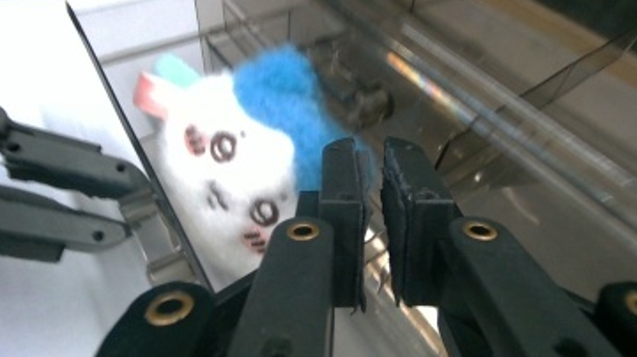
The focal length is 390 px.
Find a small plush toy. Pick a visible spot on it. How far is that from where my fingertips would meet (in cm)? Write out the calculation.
Where the fingertips would meet: at (367, 167), depth ≈ 11.2 cm
Small plush toy: at (250, 128), depth ≈ 10.0 cm
Ahead = object depth − fingertip depth = 10.0 − 11.2 = -1.2 cm
Right of the fingertips ≈ -3.1 cm
Down from the fingertips ≈ -1.1 cm
Distance = √(ahead² + right² + down²) = √((-1.2)² + (-3.1)² + (-1.1)²) = 3.5 cm
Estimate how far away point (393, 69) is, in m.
0.096
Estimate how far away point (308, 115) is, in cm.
9.8
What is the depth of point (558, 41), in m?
0.185
